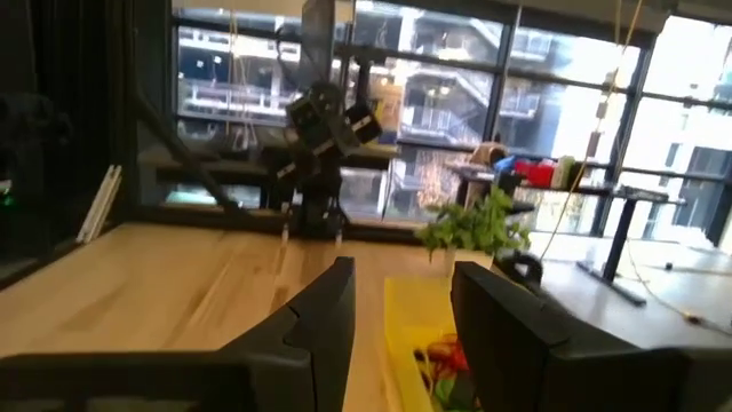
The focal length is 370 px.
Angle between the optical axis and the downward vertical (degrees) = 75
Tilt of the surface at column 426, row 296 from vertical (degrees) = 13
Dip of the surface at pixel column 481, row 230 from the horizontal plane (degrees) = 50
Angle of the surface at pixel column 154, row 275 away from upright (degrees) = 90
